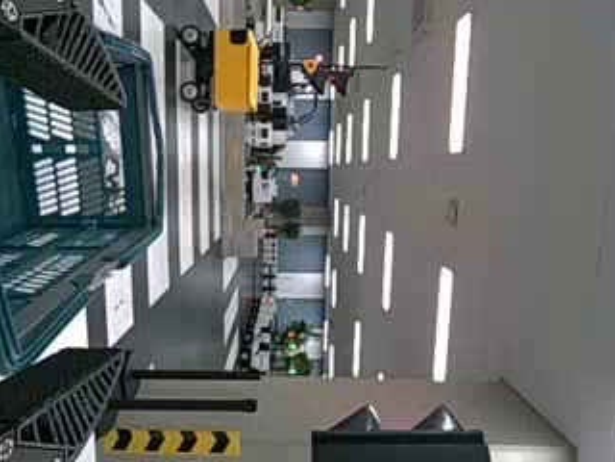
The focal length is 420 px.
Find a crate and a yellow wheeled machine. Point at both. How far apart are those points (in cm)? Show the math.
Crate: pixel (50, 206), depth: about 47.3 cm
Yellow wheeled machine: pixel (221, 89), depth: about 401.2 cm
Difference in the image plane: about 135.5 cm
Depth difference = 401.2 - 47.3 = 353.9 cm
Straight-line distance = sqrt(difference in the image plane^2 + depth difference^2) = sqrt(135.5^2 + 353.9^2) = 379.0 cm
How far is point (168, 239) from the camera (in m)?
3.67
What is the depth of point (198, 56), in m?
4.03
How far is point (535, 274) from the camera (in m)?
2.75
